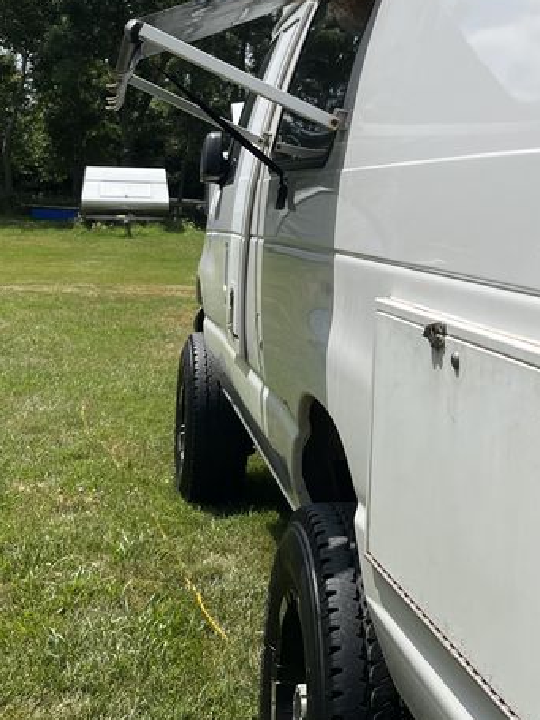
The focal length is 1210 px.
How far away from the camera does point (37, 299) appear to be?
15122 millimetres

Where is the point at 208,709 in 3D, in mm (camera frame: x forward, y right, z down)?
(3995, -182, 1086)

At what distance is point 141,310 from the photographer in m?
14.3

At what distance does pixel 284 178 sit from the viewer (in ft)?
12.7

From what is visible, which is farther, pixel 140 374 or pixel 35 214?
pixel 35 214

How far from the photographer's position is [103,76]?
34984mm

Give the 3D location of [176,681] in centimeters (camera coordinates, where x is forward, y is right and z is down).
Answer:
(419, -30, 105)

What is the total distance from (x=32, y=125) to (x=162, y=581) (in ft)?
125

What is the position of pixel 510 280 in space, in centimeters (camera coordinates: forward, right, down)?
(197, 40, -13)

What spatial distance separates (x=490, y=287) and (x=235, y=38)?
927 inches

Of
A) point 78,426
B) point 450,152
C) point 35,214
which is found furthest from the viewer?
point 35,214

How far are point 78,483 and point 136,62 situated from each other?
3.27 meters

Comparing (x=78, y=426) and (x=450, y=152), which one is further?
(x=78, y=426)

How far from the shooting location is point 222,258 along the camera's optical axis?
547 cm

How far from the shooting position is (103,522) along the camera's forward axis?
5859 mm

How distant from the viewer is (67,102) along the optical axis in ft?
122

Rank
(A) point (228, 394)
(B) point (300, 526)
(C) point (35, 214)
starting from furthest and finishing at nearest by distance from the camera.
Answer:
1. (C) point (35, 214)
2. (A) point (228, 394)
3. (B) point (300, 526)

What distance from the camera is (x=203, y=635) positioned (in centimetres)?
457

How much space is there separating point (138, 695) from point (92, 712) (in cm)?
17

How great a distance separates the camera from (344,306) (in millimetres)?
3035

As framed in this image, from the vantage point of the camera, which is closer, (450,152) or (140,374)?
(450,152)

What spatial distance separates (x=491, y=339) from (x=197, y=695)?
2476mm

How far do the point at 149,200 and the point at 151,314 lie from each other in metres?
16.8
